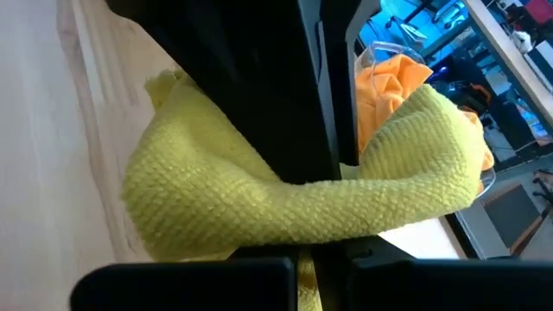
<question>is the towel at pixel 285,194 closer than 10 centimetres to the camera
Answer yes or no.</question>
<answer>Yes.</answer>
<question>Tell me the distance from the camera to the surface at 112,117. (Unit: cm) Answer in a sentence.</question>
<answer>In camera coordinates, the surface at 112,117 has a depth of 27.0 centimetres.</answer>
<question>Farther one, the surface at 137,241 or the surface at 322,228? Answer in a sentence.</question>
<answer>Seen from the camera, of the surface at 137,241 and the surface at 322,228 the further one is the surface at 137,241.</answer>
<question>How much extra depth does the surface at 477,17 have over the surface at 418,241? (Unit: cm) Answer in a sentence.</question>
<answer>The surface at 477,17 sits deeper in the scene than the surface at 418,241, by 230.2 centimetres.</answer>
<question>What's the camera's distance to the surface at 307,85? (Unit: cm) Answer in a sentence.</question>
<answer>The distance from the camera to the surface at 307,85 is 7.7 centimetres.</answer>
